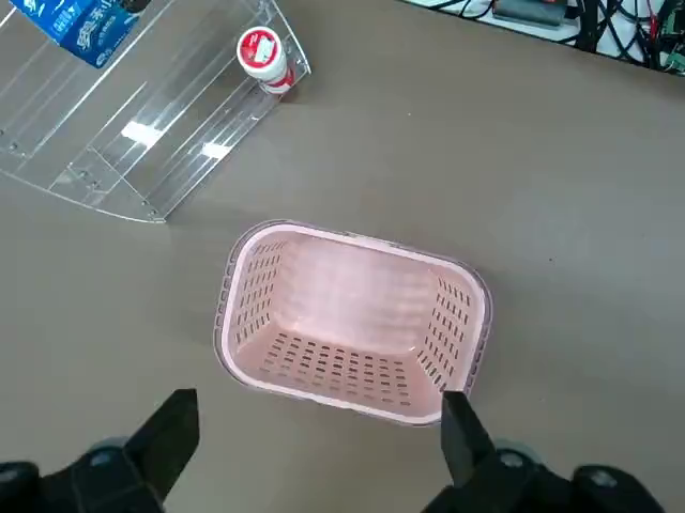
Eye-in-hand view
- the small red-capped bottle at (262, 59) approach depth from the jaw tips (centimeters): 36.3
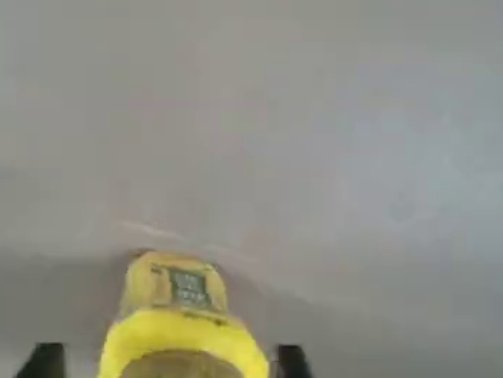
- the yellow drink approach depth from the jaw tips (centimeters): 1.4
